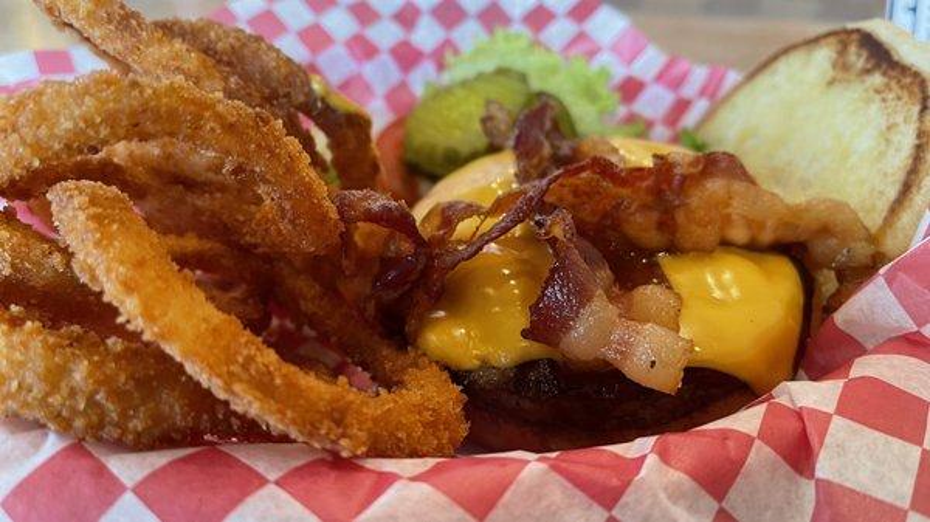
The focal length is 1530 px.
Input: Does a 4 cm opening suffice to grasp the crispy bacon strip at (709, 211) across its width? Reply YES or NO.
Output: YES
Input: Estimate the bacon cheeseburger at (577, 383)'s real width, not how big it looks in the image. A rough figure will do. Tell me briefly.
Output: The width of the bacon cheeseburger at (577, 383) is 9 cm.
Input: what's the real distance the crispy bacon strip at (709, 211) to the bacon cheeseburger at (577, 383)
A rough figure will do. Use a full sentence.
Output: The actual distance between the crispy bacon strip at (709, 211) and the bacon cheeseburger at (577, 383) is close to 6 cm.
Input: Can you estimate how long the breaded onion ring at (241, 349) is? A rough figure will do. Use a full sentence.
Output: Based on the photo, the length of the breaded onion ring at (241, 349) is estimated at 10 cm.
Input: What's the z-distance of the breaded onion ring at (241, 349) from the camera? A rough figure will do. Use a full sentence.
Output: The camera's distance to the breaded onion ring at (241, 349) comes out to 33 cm.
